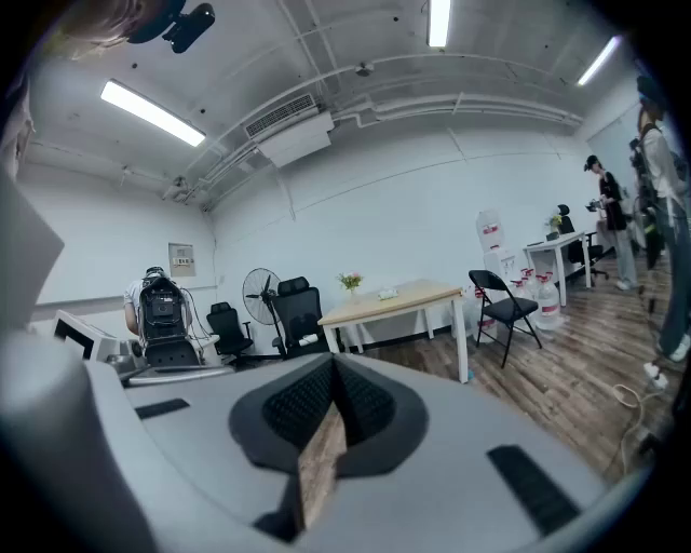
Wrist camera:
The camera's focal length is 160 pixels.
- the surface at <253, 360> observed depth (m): 2.4
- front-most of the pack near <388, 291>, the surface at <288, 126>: pack near <388, 291>
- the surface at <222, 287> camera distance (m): 2.6
